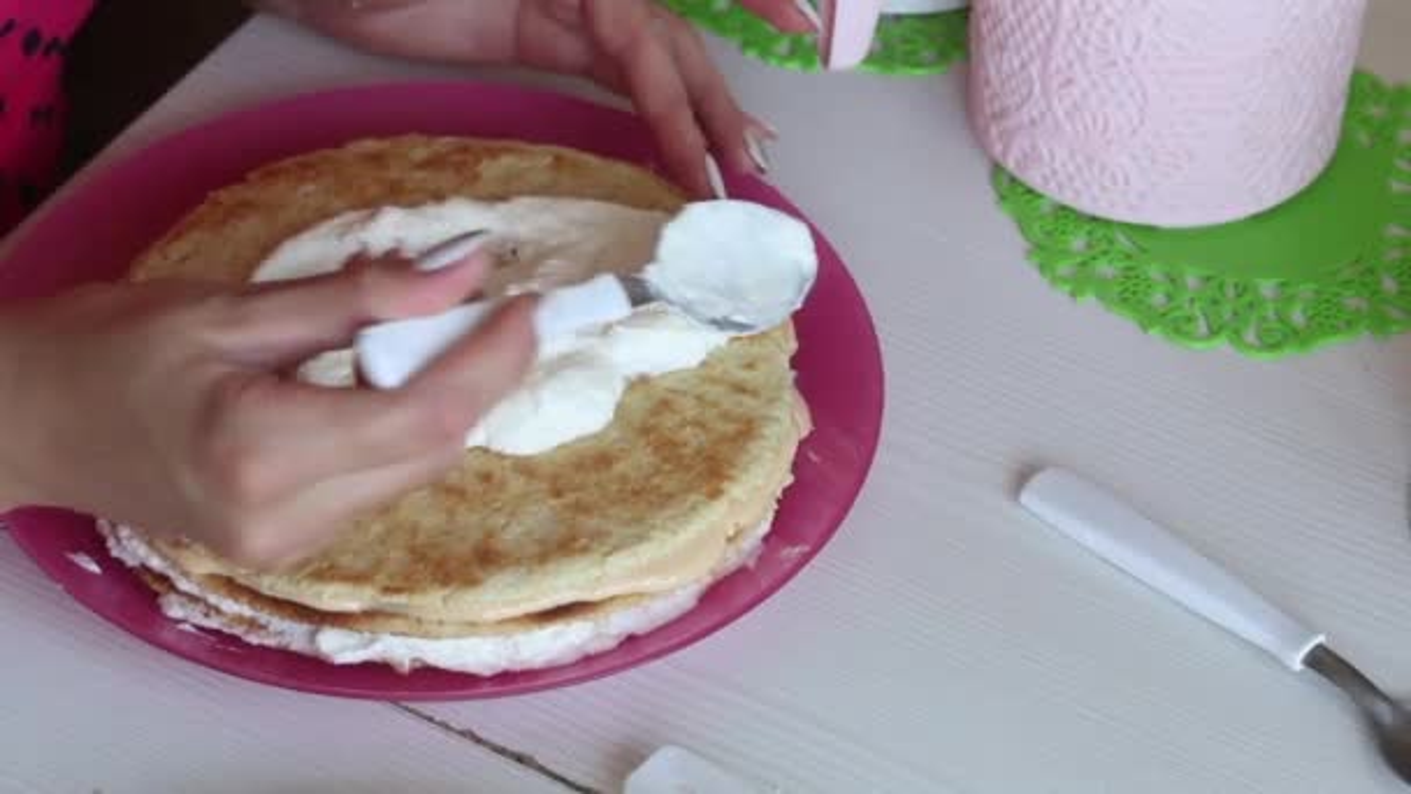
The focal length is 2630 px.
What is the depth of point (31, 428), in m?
0.702
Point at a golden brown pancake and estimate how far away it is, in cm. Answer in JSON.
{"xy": [504, 500], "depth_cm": 71.7}
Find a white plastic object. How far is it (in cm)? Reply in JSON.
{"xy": [1166, 562], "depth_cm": 74.8}
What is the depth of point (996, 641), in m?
0.738
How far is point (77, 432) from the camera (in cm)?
69.2
